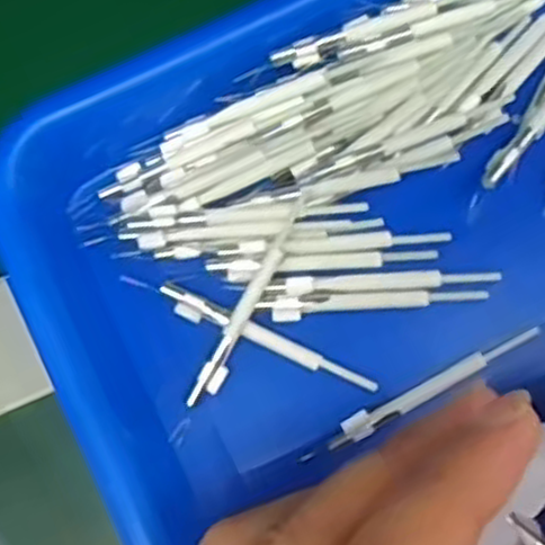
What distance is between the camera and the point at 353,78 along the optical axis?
10.11 inches

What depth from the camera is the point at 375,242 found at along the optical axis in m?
0.257

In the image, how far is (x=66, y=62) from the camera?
86.5cm

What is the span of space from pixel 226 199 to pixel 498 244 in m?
0.084

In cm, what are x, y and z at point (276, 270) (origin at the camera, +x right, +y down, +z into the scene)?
(0.1, 0.0, 25.2)

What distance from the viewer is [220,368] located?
0.819ft

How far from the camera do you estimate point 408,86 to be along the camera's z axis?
0.257 meters

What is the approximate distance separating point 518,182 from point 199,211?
9.9 centimetres

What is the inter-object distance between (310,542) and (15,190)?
0.442 ft

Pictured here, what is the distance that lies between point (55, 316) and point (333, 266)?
0.082 meters

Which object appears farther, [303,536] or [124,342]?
[124,342]

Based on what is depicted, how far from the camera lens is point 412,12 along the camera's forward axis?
0.258 m

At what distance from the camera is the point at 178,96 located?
26.7cm

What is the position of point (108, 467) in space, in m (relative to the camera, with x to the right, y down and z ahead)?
(-0.044, 0.052, 0.226)

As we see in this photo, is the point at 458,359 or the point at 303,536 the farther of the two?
the point at 458,359

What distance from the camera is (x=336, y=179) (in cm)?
25.1

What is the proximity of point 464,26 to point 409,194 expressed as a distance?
0.175 ft

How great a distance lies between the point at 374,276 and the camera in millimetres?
255

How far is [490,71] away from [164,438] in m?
0.151

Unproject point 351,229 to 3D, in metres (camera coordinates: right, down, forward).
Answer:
(0.024, -0.013, 0.258)
